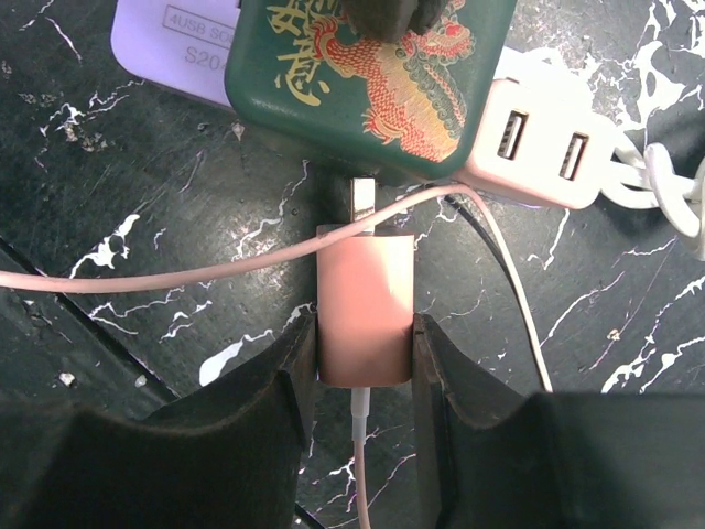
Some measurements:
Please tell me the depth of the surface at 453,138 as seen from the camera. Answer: 103 millimeters
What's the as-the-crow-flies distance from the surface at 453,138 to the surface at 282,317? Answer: 126 millimeters
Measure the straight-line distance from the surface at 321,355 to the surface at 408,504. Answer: 133 millimeters
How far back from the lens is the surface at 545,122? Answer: 119 millimeters
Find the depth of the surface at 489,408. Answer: 73 millimeters
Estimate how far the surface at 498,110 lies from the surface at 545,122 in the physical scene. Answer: 13 millimeters
